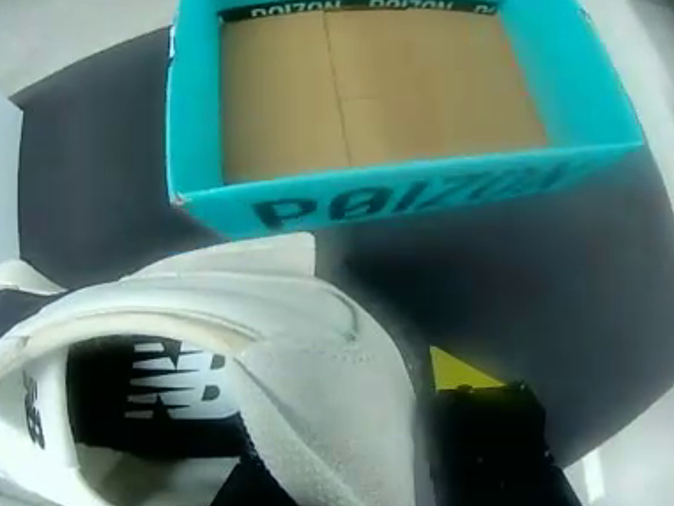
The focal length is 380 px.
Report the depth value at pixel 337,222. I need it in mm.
370 millimeters
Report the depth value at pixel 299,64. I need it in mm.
399 millimeters
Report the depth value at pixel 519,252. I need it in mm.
393 millimeters
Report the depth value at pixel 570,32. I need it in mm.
298 millimeters
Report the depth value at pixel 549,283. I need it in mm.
390 millimeters
